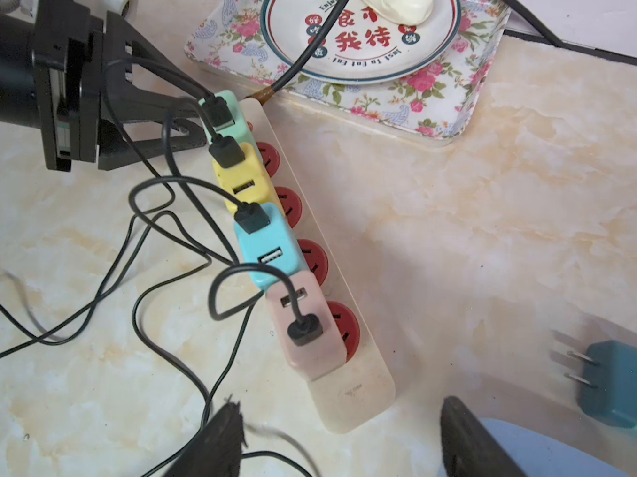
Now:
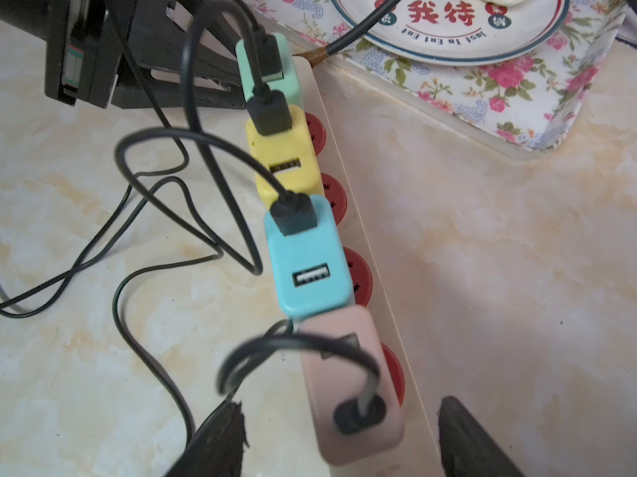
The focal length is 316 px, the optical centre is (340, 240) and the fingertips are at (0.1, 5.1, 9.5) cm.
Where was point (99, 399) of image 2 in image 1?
[133, 392]
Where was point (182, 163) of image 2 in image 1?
[170, 199]
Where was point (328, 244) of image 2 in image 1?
[280, 234]
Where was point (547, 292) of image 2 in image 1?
[469, 245]
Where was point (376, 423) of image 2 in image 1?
[316, 331]
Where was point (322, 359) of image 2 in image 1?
[282, 305]
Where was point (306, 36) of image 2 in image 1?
[255, 79]
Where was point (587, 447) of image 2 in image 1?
[508, 353]
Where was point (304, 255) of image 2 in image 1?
[264, 244]
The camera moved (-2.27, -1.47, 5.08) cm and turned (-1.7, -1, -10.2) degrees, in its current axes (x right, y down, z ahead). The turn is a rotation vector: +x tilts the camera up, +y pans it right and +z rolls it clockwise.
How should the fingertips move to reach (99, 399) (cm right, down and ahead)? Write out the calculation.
Same point in image 1: (133, 392)
Lens distortion: small
Corrected for the turn = (133, 392) rotated by (1.7, 1, 10.2) degrees = (121, 342)
Disparity in y = 342 - 399 = -57 px
Pixels from centre = 342 - 240 = 102 px
Depth = (focal length * move down - pixels from centre * move ahead) / disparity = (316 * (-1.47) - 102 * 5.08) / (-57) = (-464.52 - 518.16) / (-57) = -982.68 / (-57) = 17.2 cm
Right of the camera ~ -13.1 cm
Down from the camera ~ 8.1 cm
Offset = (right, down, depth) - fingertips = (-13.1, 8.1, 17.2) - (0.1, 5.1, 9.5) = (-13.2, 3.0, 7.7) cm
Would closing now pinch that exact spot? no
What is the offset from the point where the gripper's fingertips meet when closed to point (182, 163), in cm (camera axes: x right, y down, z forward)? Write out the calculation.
Same point in image 1: (170, 199)
Lens distortion: small
Corrected for the turn = (170, 199) rotated by (1.7, 1, 10.2) degrees = (187, 161)
Disparity in x = 187 - 182 = 5 px, too small to triangulate
Depth ~ 22.2 cm
Right of the camera ~ -11.1 cm
Down from the camera ~ -5.0 cm
Offset = (right, down, depth) - fingertips = (-11.1, -5.0, 22.2) - (0.1, 5.1, 9.5) = (-11.2, -10.1, 12.7) cm
Would closing now pinch that exact spot? no
